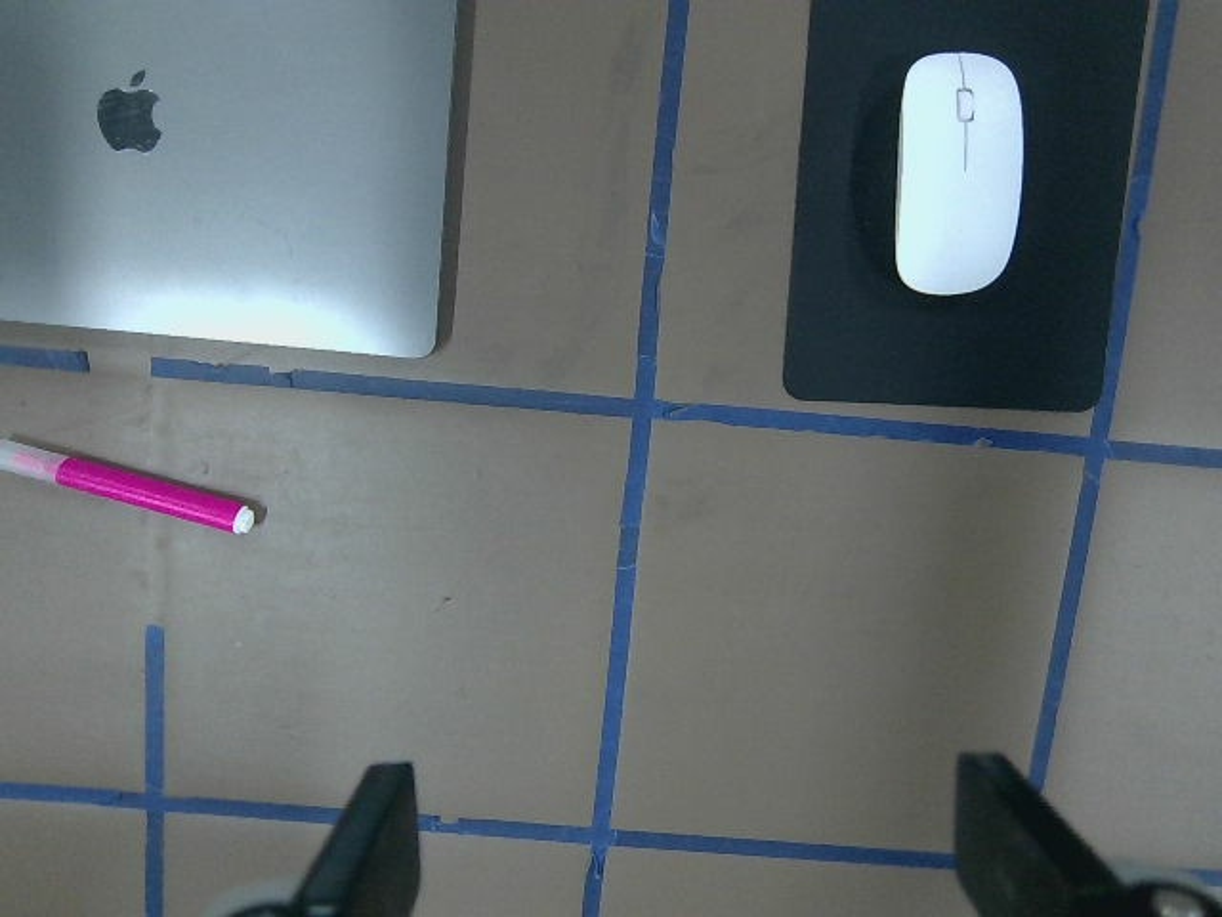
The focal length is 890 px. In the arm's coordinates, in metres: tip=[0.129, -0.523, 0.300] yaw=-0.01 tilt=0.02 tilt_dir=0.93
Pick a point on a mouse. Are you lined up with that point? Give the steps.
Mouse: pixel (961, 172)
Where the gripper would land: (632, 514)
Error right in the picture ≈ 0.156 m
Error up in the picture ≈ 0.165 m
Picture right, in the arm's axes = (cos(yaw), sin(yaw)) = (cos(-0.01), sin(-0.01)) = (1.000, -0.010)
Picture up, in the arm's axes = (-sin(yaw), cos(yaw)) = (0.010, 1.000)
Move = error right × picture right + error up × picture up = 0.156 × (1.000, -0.010) + 0.165 × (0.010, 1.000) = (0.158, 0.163) m
New position = tip + move = (0.129, -0.523) + (0.158, 0.163) = (0.287, -0.360) m
Length of the move = √(0.158² + 0.163²) = 0.227 m
Lined up (within 0.02 m)? 0.227 ≥ 0.02, so no
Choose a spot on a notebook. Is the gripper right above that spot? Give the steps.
Notebook: pixel (230, 172)
Where the gripper would land: (632, 514)
Error right in the picture ≈ -0.194 m
Error up in the picture ≈ 0.174 m
Picture right, in the arm's axes = (cos(yaw), sin(yaw)) = (cos(-0.01), sin(-0.01)) = (1.000, -0.010)
Picture up, in the arm's axes = (-sin(yaw), cos(yaw)) = (0.010, 1.000)
Move = error right × picture right + error up × picture up = -0.194 × (1.000, -0.010) + 0.174 × (0.010, 1.000) = (-0.192, 0.176) m
New position = tip + move = (0.129, -0.523) + (-0.192, 0.176) = (-0.063, -0.347) m
Length of the move = √((-0.192)² + 0.176²) = 0.260 m
Lined up (within 0.02 m)? 0.260 ≥ 0.02, so no
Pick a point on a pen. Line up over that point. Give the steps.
Pen: pixel (123, 484)
Where the gripper would land: (632, 514)
Error right in the picture ≈ -0.258 m
Error up in the picture ≈ 0.022 m
Picture right, in the arm's axes = (cos(yaw), sin(yaw)) = (cos(-0.01), sin(-0.01)) = (1.000, -0.010)
Picture up, in the arm's axes = (-sin(yaw), cos(yaw)) = (0.010, 1.000)
Move = error right × picture right + error up × picture up = -0.258 × (1.000, -0.010) + 0.022 × (0.010, 1.000) = (-0.258, 0.025) m
New position = tip + move = (0.129, -0.523) + (-0.258, 0.025) = (-0.129, -0.498) m
Length of the move = √((-0.258)² + 0.025²) = 0.259 m
Lined up to begin with (within 0.02 m)? 0.259 ≥ 0.02, so no
